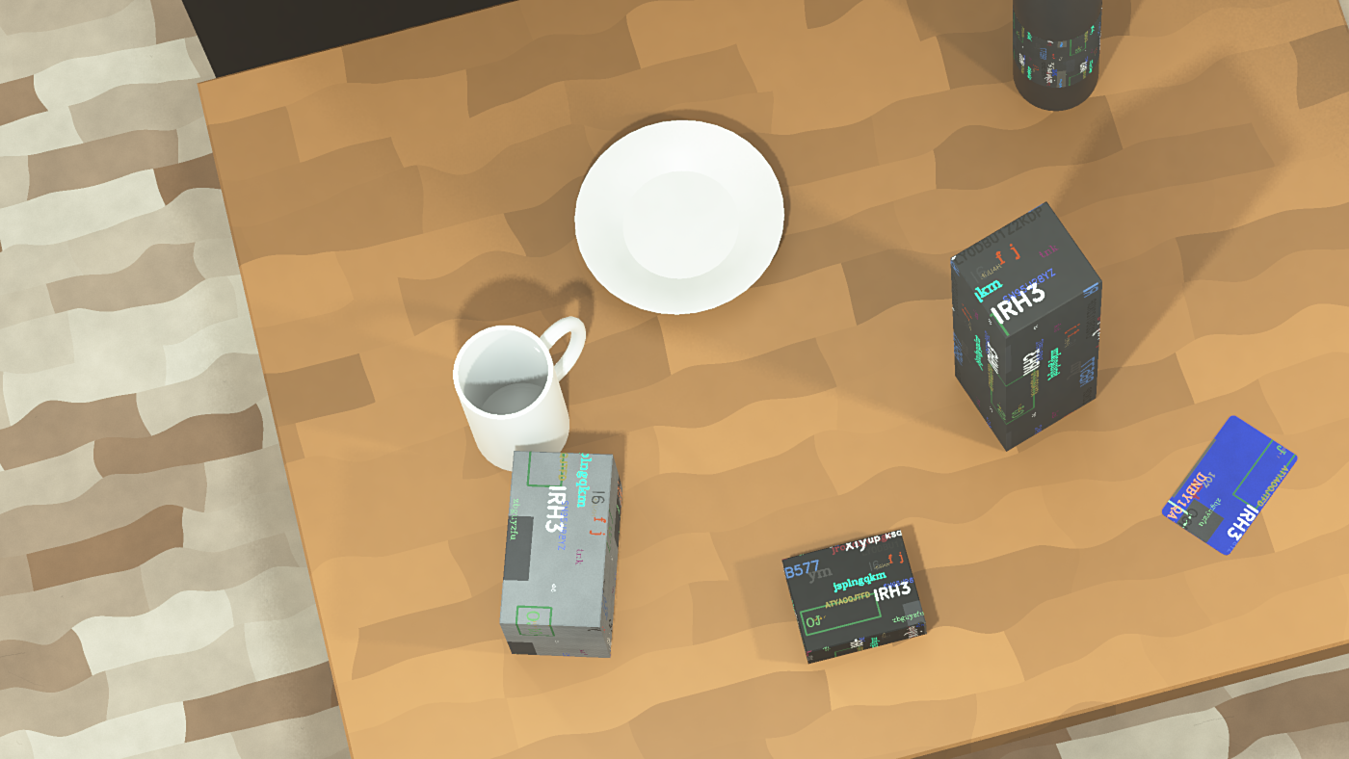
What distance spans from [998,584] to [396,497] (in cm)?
41.4

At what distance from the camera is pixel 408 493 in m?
2.775

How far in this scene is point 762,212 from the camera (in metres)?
2.812

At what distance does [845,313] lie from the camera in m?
2.795

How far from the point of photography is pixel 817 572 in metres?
2.704

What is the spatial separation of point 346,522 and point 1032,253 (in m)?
0.524

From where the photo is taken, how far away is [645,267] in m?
2.814

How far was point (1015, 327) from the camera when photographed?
2.550 m

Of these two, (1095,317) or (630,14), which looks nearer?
(1095,317)

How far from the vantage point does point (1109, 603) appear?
8.889 ft

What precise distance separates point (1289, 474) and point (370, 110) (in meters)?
0.692

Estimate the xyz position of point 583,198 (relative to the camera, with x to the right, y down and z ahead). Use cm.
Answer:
(-6.3, -12.5, 282.0)

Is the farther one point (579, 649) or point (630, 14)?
point (630, 14)

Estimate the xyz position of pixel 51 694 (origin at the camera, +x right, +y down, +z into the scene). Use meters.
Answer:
(-0.535, 0.271, 3.496)

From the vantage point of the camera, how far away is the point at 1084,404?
2756 mm

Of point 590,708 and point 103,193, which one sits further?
point 103,193

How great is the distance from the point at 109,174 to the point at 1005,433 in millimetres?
1212
